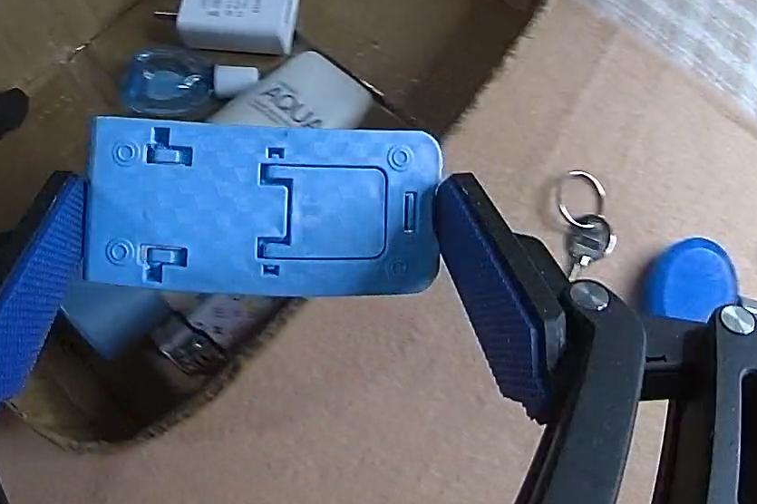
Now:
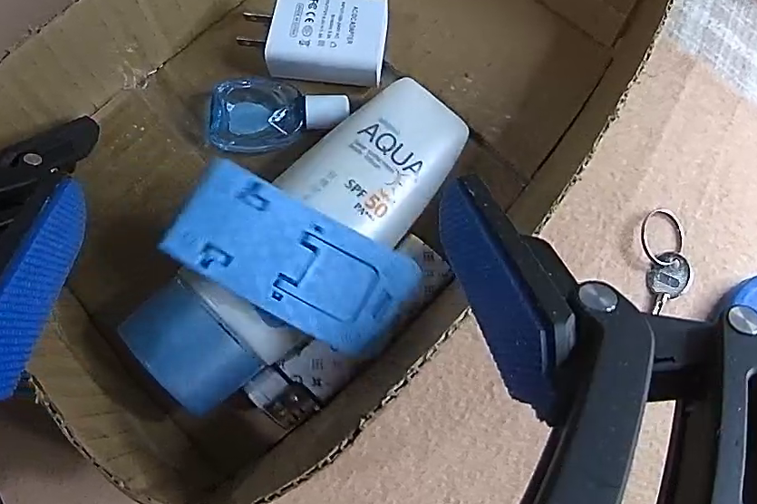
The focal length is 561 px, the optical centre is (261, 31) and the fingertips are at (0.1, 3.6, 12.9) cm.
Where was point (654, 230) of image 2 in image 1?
[572, 192]
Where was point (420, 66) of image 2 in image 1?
[328, 34]
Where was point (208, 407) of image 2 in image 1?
[119, 353]
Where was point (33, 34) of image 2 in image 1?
out of view
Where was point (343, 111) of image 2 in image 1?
[252, 80]
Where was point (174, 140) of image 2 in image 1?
[98, 109]
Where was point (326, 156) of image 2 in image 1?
[230, 117]
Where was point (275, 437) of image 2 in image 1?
[185, 386]
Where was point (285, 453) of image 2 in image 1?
[194, 401]
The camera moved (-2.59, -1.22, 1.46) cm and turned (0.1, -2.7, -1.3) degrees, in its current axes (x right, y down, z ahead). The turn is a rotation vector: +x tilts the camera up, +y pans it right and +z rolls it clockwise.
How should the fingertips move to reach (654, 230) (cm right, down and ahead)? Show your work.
In image 1: (572, 192)
Lens distortion: too large to triangulate
Depth ≈ 18.2 cm
Right of the camera ≈ 16.5 cm
Down from the camera ≈ 8.4 cm
From the fingertips = (right, down, depth) − fingertips = (16.5, 8.4, 18.2) − (0.1, 3.6, 12.9) = (16.4, 4.8, 5.3) cm
Is that point where the fingertips would close? no
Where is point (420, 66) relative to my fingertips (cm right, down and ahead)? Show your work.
In image 1: (328, 34)
Lens distortion: small
Without the rotation = (328, 34) rotated by (-0.1, 2.7, 1.3) degrees = (355, 37)
Disparity in x = 355 − 420 = -65 px
Pixels from centre = 355 − 261 = 94 px
Depth = (focal length × move right − pixels from centre × move ahead) / disparity = (561 × (-2.59) − 94 × 1.46) / (-65) = (-1452.99 − 137.24) / (-65) = -1590.23 / (-65) = 24.5 cm
Right of the camera ≈ 7.1 cm
Down from the camera ≈ 1.6 cm
From the fingertips = (right, down, depth) − fingertips = (7.1, 1.6, 24.5) − (0.1, 3.6, 12.9) = (7.0, -2.0, 11.6) cm
Is that point where the fingertips would close? no
